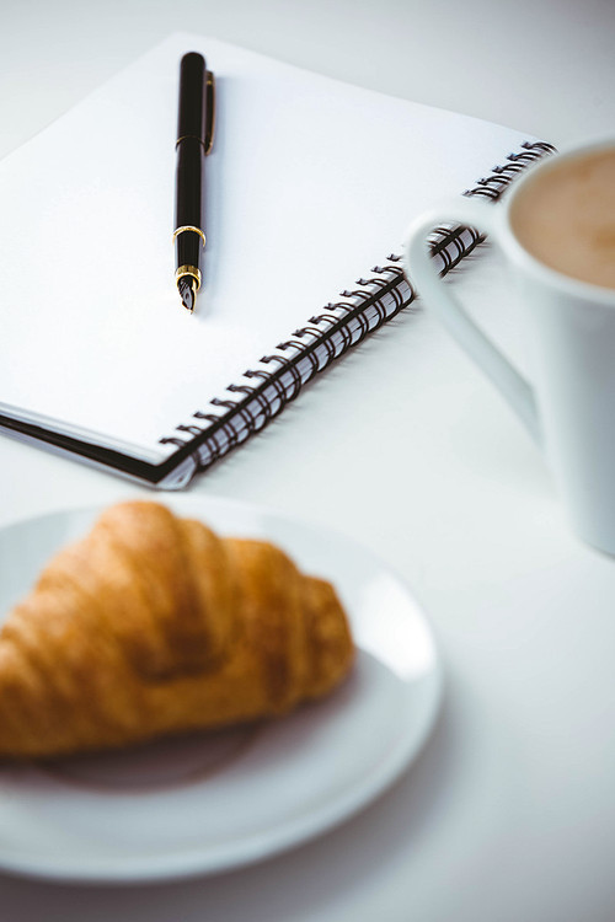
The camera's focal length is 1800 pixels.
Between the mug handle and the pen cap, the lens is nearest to the mug handle.
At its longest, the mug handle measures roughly 7.8 cm.
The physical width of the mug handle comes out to 3.1 cm.
